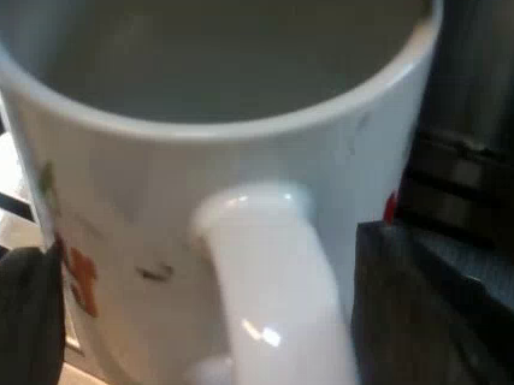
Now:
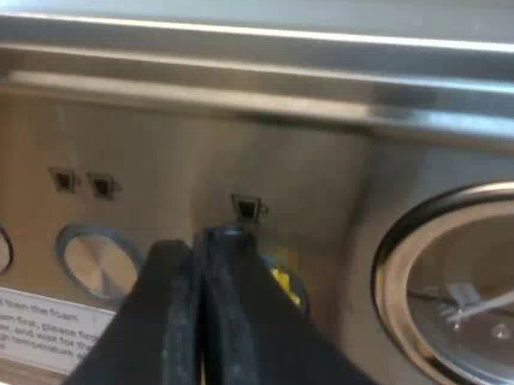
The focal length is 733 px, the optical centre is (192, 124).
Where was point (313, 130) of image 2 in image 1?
out of view
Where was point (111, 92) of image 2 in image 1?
out of view
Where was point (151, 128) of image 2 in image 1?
out of view
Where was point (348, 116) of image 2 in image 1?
out of view
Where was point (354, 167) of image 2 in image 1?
out of view
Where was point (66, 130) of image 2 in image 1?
out of view
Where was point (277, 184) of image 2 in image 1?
out of view
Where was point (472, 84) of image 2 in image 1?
out of view
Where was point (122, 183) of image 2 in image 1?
out of view
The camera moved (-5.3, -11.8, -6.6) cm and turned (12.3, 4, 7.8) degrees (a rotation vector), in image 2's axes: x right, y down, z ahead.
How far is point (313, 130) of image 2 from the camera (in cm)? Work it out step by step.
In image 1: out of view, so can't triangulate
Depth by eye ≈ 10.7 cm
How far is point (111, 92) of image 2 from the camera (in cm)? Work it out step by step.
In image 1: out of view, so can't triangulate
Depth by eye ≈ 11.5 cm
